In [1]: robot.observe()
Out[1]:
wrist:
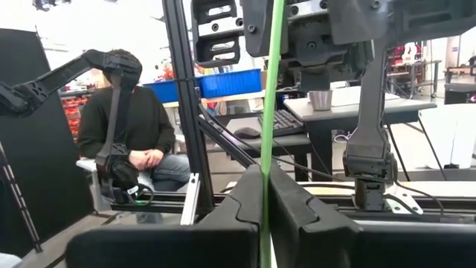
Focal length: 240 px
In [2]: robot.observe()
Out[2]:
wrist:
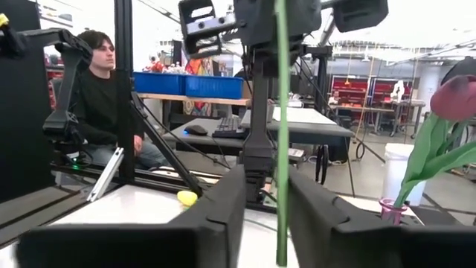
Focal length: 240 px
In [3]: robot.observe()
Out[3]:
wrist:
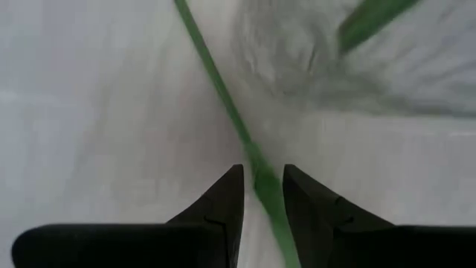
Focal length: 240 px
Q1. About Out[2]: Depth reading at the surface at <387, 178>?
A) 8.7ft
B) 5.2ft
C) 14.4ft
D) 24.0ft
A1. A) 8.7ft

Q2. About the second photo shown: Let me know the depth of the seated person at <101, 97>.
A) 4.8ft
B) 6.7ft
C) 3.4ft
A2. A) 4.8ft

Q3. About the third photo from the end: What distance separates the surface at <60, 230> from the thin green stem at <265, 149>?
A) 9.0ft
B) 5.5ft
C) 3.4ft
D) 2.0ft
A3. A) 9.0ft

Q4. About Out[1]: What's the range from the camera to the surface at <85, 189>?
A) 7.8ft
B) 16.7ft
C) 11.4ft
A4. A) 7.8ft

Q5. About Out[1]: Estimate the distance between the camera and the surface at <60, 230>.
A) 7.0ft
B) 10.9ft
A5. A) 7.0ft

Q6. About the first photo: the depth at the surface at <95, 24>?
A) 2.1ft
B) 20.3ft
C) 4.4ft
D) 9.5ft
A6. D) 9.5ft

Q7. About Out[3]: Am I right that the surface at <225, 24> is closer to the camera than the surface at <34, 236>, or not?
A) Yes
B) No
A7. B) No

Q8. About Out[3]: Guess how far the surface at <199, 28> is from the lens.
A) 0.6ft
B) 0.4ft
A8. B) 0.4ft

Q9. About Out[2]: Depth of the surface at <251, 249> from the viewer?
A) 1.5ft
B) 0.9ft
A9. A) 1.5ft

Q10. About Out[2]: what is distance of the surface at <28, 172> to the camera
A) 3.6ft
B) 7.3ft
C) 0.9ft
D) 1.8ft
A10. B) 7.3ft

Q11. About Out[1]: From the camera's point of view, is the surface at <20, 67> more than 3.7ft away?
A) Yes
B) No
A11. A) Yes

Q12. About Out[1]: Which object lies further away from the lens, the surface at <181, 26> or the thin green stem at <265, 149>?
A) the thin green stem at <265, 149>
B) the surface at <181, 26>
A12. B) the surface at <181, 26>

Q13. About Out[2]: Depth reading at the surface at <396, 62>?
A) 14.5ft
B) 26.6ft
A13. A) 14.5ft

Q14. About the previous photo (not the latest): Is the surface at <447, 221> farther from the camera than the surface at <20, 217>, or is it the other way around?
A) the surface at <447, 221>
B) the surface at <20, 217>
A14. A) the surface at <447, 221>

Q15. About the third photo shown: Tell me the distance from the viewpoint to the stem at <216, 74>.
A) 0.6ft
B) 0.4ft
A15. B) 0.4ft

